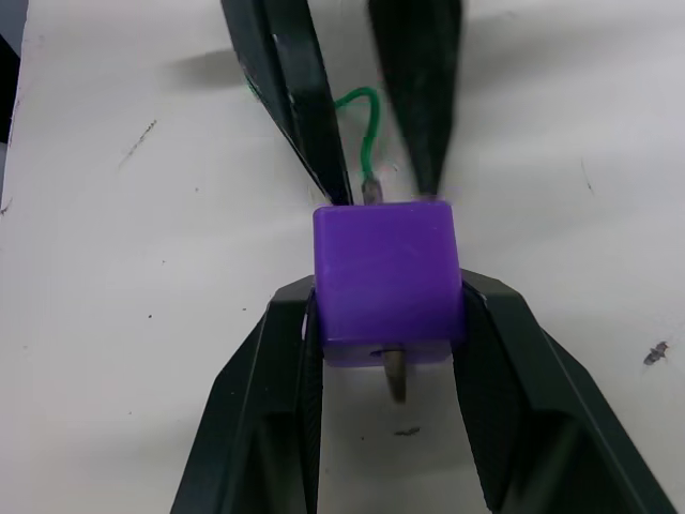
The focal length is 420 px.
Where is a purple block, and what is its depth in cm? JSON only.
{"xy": [386, 265], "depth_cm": 8.1}
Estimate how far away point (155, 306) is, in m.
0.11
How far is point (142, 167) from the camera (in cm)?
12.5
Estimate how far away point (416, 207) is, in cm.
8.5
